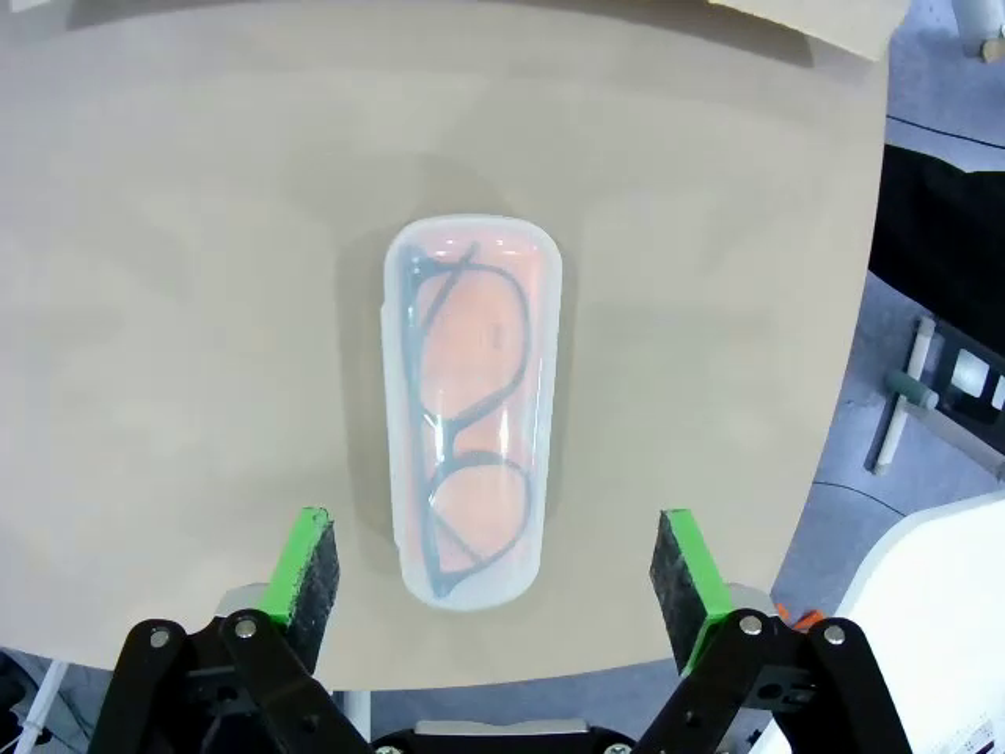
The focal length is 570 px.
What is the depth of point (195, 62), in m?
0.160
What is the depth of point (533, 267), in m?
0.211
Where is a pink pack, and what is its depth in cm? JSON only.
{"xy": [468, 407], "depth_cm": 22.8}
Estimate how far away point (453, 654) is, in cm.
28.6
